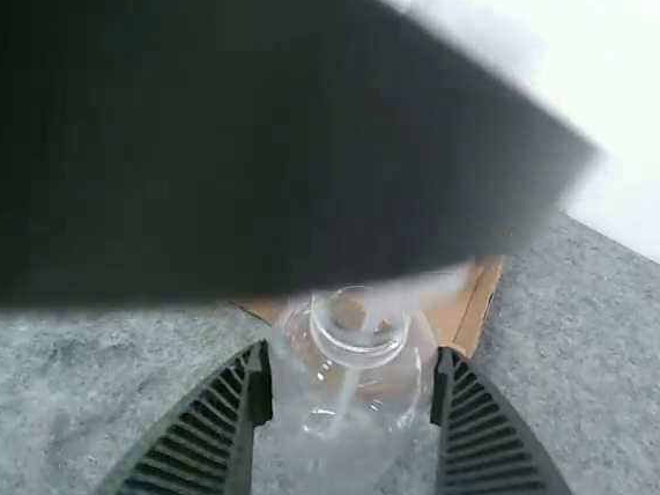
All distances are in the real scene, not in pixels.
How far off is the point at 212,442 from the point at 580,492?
0.791ft

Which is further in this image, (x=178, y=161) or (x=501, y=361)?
(x=501, y=361)

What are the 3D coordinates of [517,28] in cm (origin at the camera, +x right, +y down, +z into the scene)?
(14.8, -17.3, 40.9)

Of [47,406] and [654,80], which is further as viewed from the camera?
[654,80]

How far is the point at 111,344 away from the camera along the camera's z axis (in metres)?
0.27

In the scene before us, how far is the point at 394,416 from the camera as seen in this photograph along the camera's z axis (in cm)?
12.6

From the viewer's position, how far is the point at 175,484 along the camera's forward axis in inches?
3.37

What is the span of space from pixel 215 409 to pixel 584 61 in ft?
1.32

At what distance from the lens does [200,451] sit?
9.2 centimetres

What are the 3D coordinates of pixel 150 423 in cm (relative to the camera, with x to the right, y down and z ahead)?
(-8.2, 8.1, 24.2)

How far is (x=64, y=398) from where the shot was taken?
0.796ft

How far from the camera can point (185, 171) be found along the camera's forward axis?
0.269 ft

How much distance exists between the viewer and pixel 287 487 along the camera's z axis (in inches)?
9.22

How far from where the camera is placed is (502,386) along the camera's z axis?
0.30m

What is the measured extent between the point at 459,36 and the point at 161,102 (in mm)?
415

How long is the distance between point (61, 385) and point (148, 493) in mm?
191

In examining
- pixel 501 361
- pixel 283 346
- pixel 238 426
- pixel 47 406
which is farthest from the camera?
pixel 501 361
